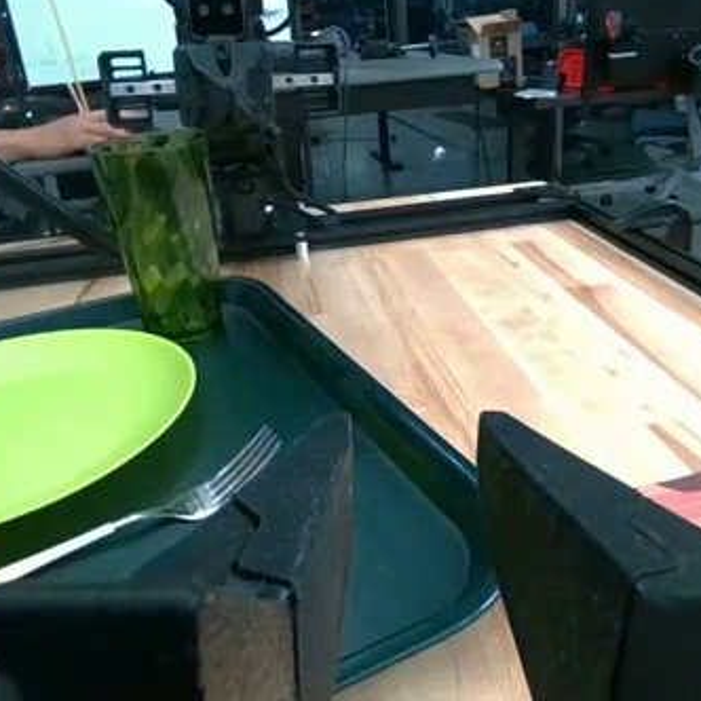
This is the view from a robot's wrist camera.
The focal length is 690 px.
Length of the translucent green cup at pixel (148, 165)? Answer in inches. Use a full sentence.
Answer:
From one end to the other, the translucent green cup at pixel (148, 165) is roughly 6.3 inches.
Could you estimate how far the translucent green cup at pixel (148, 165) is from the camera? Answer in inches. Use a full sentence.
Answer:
The distance from the camera to the translucent green cup at pixel (148, 165) is 19.0 inches.
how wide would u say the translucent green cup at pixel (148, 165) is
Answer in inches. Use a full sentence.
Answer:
In reality, the translucent green cup at pixel (148, 165) is 2.7 inches wide.
